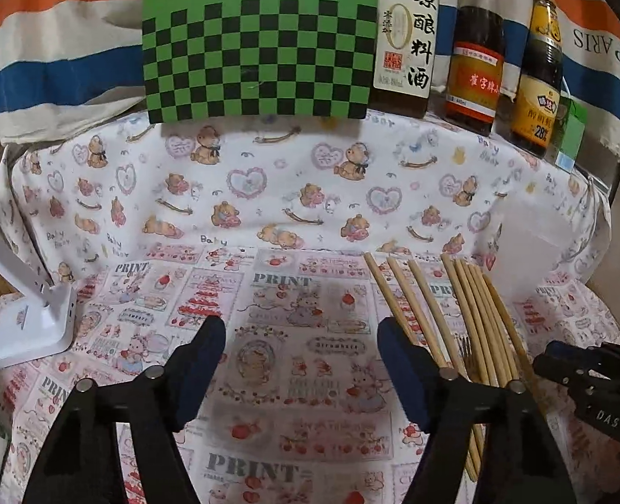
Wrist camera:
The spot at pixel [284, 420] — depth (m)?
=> about 0.140 m
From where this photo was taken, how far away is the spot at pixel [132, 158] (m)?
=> about 0.199 m
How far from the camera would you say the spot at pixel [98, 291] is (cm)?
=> about 22.6 cm
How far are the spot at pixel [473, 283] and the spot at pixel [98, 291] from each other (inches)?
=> about 16.6 in
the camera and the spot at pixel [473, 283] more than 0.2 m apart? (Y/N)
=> Y
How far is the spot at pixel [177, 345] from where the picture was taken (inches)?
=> about 6.9 in
